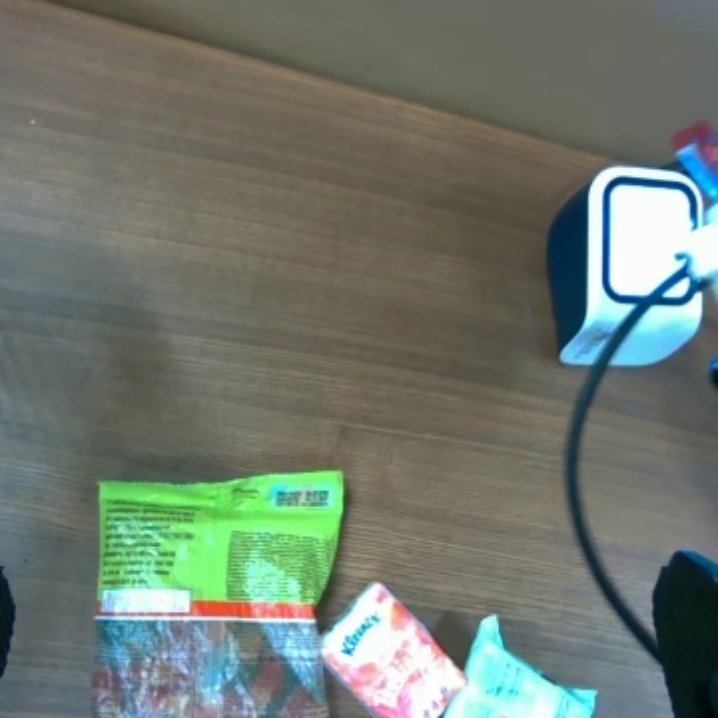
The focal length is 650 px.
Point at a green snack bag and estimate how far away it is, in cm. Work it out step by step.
Pixel: (218, 549)
Edges: (98, 594), (320, 594)
Span in the image = 320 - 98 = 222 px
Real span: about 12.1 cm
Depth = focal length * real span / span in the image = 650 * 12.1 / 222 = 35.4 cm
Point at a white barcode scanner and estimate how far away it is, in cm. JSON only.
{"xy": [625, 222], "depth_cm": 42.9}
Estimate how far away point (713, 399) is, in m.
0.493
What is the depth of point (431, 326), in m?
0.468
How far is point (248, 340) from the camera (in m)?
0.438
